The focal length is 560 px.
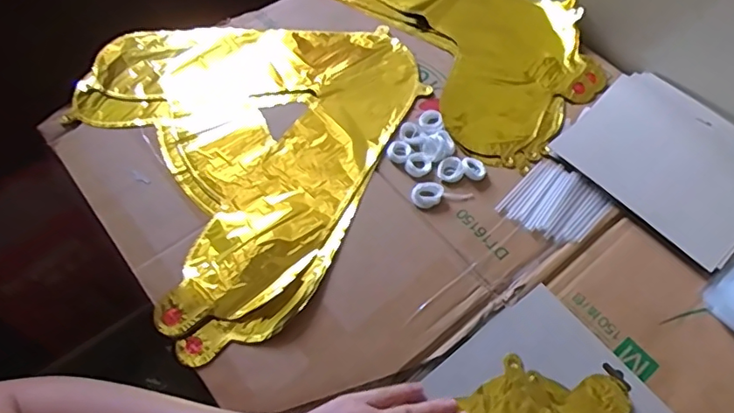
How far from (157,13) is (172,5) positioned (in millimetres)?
35

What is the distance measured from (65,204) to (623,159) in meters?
0.949

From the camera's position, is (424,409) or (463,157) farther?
(463,157)

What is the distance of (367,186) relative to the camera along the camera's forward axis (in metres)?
0.577

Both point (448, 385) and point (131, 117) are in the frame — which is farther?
point (131, 117)

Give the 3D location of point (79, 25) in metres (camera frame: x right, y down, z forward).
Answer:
(-0.561, -0.352, 1.086)

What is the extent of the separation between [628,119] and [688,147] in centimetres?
6.8

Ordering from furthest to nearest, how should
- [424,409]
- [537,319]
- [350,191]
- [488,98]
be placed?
1. [488,98]
2. [350,191]
3. [537,319]
4. [424,409]

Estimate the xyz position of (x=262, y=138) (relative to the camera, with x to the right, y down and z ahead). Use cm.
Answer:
(-11.6, -7.5, 61.6)

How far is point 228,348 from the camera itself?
1.615 ft

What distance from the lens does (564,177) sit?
58.5cm

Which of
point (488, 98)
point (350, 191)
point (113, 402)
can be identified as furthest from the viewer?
point (488, 98)

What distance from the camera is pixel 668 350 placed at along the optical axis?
19.43 inches

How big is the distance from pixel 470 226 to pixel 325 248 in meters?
0.147

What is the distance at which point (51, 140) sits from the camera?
627mm

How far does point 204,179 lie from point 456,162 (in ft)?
0.871

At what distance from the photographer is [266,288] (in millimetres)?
515

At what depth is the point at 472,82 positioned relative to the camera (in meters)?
0.656

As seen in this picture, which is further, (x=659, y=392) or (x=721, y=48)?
(x=721, y=48)

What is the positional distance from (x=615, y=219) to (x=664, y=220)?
0.158 ft

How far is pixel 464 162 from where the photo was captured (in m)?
0.588

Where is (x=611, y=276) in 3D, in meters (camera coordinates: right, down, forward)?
(0.233, 0.066, 0.530)

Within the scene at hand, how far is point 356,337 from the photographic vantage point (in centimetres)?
49.3
